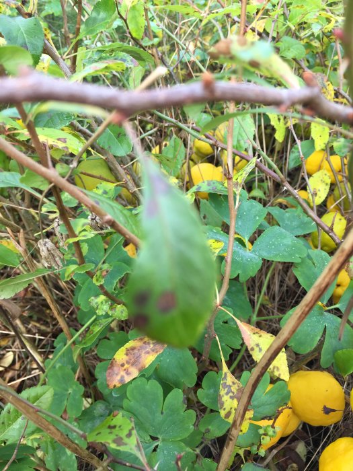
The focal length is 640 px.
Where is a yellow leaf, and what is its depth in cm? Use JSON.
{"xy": [230, 396], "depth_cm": 40.2}
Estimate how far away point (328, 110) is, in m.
0.263
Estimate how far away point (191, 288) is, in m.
0.243
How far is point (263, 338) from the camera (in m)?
0.396
